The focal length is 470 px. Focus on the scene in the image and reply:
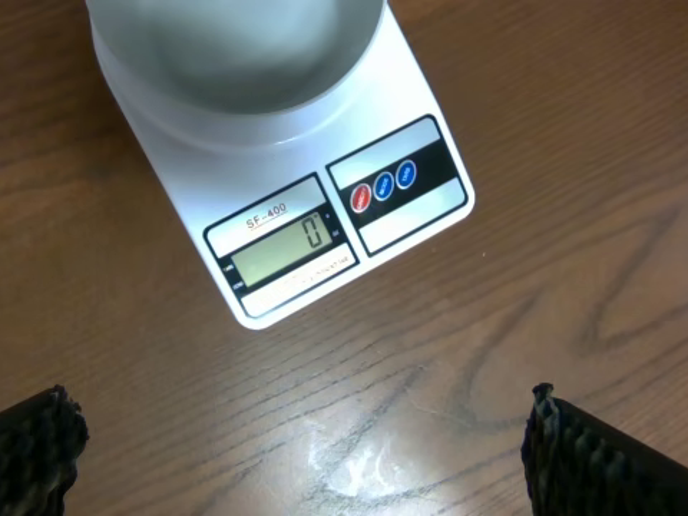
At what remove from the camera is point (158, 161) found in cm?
22.7

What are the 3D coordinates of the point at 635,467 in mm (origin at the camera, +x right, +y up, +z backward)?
(43, -31, -71)

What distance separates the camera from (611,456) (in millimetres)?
76

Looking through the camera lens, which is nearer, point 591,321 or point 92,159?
point 92,159

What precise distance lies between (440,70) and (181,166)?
6.47 inches

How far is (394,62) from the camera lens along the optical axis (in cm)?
25.4

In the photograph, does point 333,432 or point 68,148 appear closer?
point 68,148

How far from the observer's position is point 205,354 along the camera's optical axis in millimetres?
254

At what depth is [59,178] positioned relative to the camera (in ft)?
0.779

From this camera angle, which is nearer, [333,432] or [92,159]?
[92,159]

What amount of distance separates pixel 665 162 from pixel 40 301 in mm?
389

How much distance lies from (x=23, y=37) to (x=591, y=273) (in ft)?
1.173

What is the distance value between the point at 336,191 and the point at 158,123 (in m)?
0.095

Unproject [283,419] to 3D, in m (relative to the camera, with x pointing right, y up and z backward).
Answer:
(-0.035, -0.092, -0.263)

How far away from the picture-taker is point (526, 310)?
0.971 feet

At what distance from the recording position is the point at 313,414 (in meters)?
0.267

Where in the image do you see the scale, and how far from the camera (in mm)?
(410, 99), 257 mm

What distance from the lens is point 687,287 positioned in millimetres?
321
